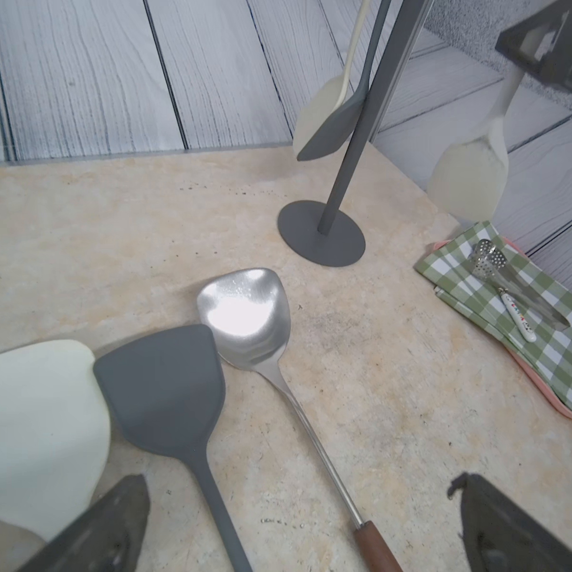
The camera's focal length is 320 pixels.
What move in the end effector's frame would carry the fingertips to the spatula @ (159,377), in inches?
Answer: 4.2 inches to the left, 3.0 inches down and 5.5 inches forward
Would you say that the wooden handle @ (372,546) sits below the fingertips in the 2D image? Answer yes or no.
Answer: yes
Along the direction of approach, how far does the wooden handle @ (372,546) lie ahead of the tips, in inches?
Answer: 3.1 inches
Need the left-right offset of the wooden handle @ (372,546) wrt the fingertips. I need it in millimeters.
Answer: 61 millimeters to the right
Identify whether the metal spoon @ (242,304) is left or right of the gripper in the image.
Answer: left
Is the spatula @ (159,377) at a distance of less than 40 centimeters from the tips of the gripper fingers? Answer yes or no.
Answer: yes
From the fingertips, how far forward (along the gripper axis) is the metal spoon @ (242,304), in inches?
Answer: 8.8 inches
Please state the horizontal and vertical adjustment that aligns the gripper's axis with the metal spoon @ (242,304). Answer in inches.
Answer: 2.0 inches to the left and 2.3 inches down
